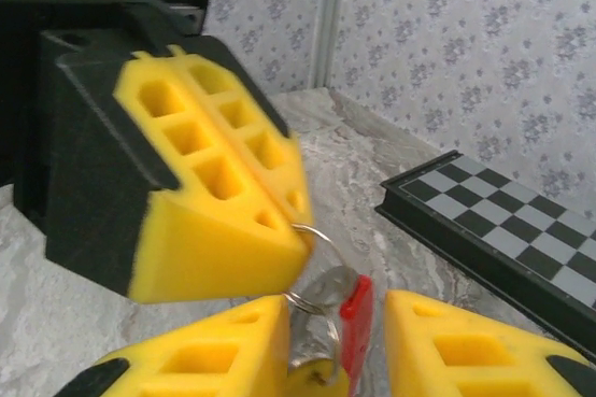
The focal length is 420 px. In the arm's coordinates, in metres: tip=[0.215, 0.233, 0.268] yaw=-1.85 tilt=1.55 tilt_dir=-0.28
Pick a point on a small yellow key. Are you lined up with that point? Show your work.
Small yellow key: at (308, 395)
Spot straight below the gripper: (324, 380)
Offset right in the image ~ -0.004 m
Offset up in the image ~ -0.003 m
Image right, in the arm's axes = (cos(yaw), sin(yaw)) = (cos(-1.85), sin(-1.85)) = (-0.276, -0.961)
Image up, in the arm's axes = (-sin(yaw), cos(yaw)) = (0.961, -0.276)
Move = offset right * image right + offset up * image up = -0.004 * (-0.276, -0.961) + (-0.003) * (0.961, -0.276) = (-0.002, 0.005) m
Goal = tip + move = (0.215, 0.233) + (-0.002, 0.005) = (0.213, 0.238) m
Distance to move = sqrt((-0.002)**2 + 0.005**2) = 0.005 m
Lined up (within 0.02 m)? 0.005 < 0.02, so yes
